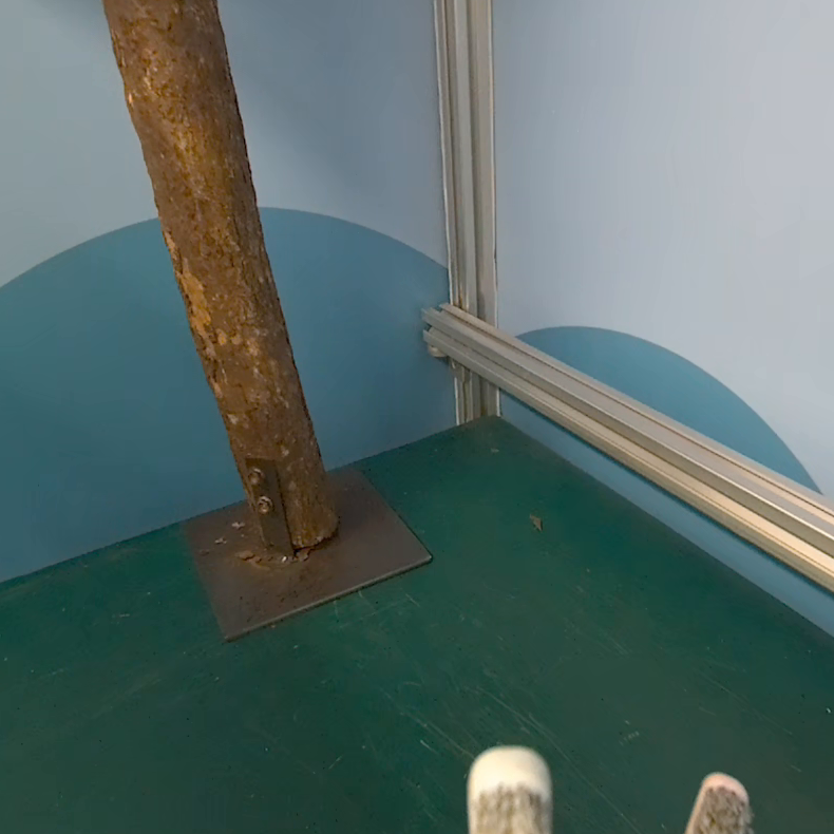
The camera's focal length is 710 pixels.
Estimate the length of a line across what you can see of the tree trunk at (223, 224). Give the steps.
Actual span: about 5.2 cm
Edges: (165, 239), (259, 216)
Span in the image = sqrt((259 - 165)^2 + (239 - 216)^2) = 97 px
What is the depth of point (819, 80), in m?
0.37
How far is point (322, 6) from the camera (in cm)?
51.3
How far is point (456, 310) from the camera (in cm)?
65.6
